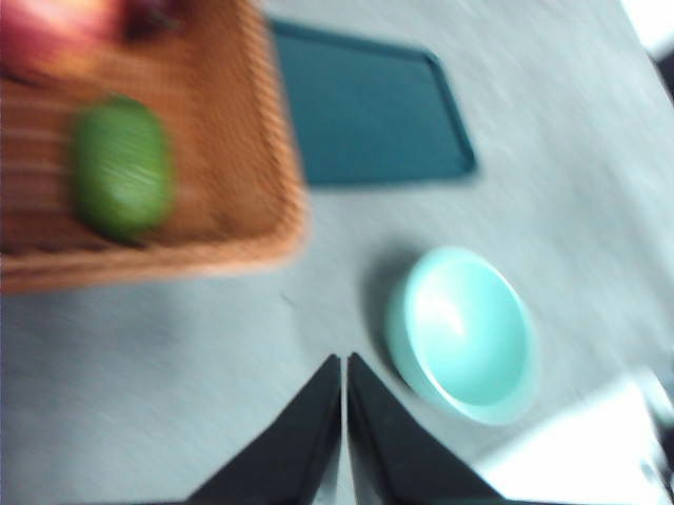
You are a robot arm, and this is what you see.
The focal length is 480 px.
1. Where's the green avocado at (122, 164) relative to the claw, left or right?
I'm going with left.
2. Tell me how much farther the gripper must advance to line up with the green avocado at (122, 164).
Roughly 5.6 in.
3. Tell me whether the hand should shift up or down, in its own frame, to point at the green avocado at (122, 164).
Move the gripper up.
